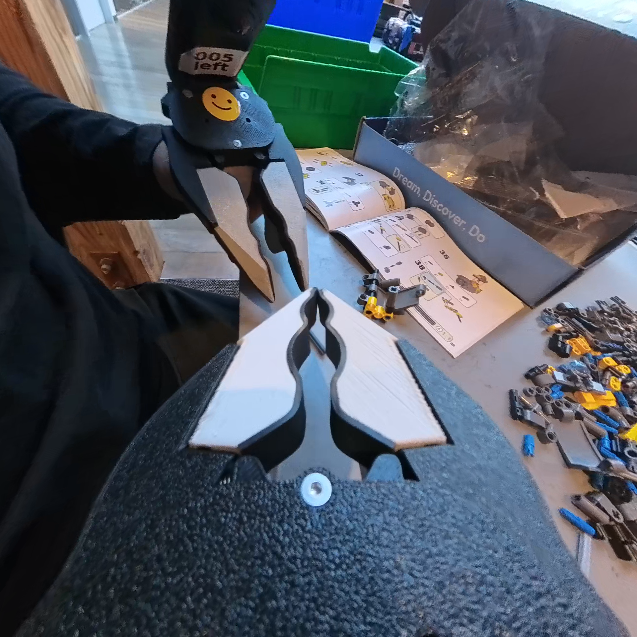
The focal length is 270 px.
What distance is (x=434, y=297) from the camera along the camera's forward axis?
262 mm

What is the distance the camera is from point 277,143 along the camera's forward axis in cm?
20.9

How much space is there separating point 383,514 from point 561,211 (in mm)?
320

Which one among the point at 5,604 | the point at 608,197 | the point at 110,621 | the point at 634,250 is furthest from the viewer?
the point at 634,250

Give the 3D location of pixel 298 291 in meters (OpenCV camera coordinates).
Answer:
(-0.018, -0.024, 0.240)

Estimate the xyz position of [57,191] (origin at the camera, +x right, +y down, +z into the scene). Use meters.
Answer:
(-0.248, -0.121, 0.255)

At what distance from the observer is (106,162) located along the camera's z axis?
0.241 metres

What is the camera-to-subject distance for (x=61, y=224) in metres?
0.292

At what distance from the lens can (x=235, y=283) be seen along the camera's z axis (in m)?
1.124

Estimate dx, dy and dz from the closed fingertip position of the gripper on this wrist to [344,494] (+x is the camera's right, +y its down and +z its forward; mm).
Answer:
(5, 47, -102)

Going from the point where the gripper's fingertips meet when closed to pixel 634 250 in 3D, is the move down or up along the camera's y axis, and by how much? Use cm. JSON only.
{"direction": "up", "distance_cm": 8.7}

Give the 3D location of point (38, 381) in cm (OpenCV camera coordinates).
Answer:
(-15.1, 3.4, 14.5)

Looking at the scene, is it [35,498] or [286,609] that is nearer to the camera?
[286,609]

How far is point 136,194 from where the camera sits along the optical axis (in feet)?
0.848

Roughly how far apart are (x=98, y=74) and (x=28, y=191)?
3232 mm

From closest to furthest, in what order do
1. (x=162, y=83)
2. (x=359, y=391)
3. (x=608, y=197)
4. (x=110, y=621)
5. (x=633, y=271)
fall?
(x=110, y=621) → (x=359, y=391) → (x=608, y=197) → (x=633, y=271) → (x=162, y=83)

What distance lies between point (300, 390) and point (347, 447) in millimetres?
20

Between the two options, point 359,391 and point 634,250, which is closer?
point 359,391

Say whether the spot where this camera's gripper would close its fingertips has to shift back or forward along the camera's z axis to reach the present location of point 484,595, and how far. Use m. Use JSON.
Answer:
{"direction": "back", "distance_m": 0.113}

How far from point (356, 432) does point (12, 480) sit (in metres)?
0.167

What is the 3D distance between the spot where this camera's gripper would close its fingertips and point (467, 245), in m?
0.244

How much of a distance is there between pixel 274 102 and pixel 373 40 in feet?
2.498

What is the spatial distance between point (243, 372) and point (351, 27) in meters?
0.835

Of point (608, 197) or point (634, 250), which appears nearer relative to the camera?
point (608, 197)

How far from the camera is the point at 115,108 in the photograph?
1940 millimetres

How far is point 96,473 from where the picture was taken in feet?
0.531

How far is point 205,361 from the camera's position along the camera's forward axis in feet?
0.969
